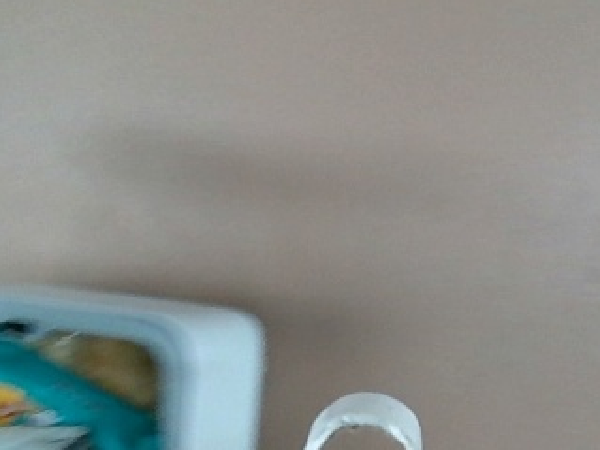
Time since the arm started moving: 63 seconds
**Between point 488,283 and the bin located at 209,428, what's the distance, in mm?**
159 millimetres

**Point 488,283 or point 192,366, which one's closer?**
Point 192,366

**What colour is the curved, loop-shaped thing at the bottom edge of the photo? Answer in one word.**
White

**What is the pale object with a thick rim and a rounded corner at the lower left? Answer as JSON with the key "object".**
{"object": "bin"}

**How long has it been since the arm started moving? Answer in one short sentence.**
It has been 63 seconds since the arm started moving.

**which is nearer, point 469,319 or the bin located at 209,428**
The bin located at 209,428

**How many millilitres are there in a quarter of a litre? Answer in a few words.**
250 millilitres

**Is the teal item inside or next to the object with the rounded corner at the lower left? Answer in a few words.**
Inside it

